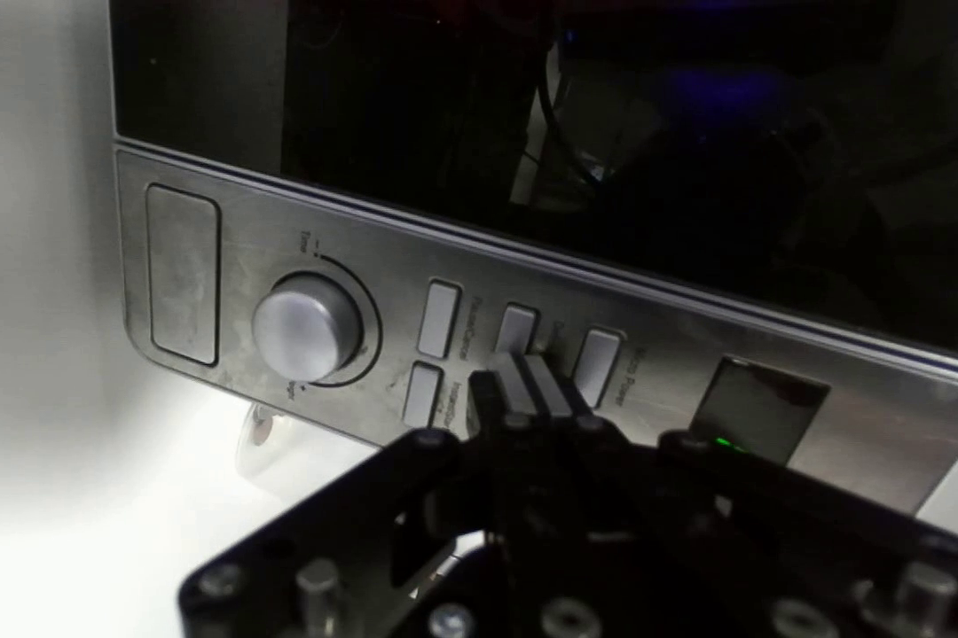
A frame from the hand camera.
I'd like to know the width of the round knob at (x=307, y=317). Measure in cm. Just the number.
3.2
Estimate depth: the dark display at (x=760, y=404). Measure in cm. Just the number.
15.8
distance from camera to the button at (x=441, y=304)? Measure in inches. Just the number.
7.0
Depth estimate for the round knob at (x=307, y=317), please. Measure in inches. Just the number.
7.2
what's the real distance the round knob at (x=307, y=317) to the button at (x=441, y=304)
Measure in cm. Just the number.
3.8
